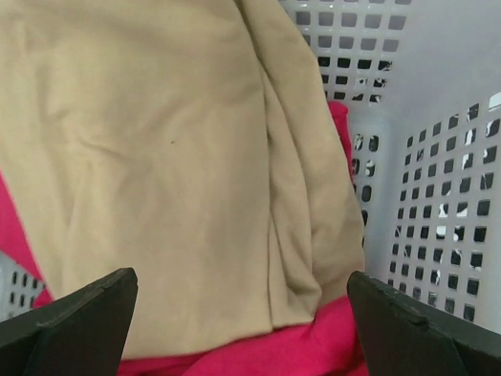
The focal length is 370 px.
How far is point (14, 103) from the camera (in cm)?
20.8
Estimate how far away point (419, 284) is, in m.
0.182
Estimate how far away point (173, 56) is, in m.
0.184
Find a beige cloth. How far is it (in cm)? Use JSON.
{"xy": [160, 133], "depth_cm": 20.0}
